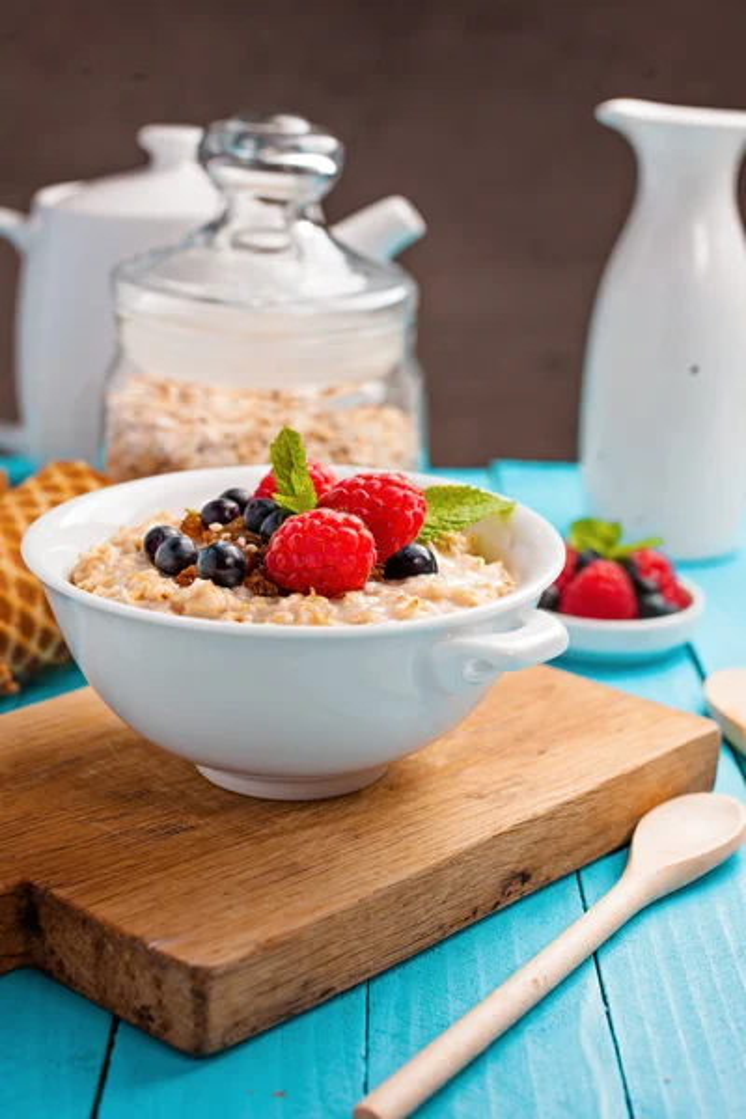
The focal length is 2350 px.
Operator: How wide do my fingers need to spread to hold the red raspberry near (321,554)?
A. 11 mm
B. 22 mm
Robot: B
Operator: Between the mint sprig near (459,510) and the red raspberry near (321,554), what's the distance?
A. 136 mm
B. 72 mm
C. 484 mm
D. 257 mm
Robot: B
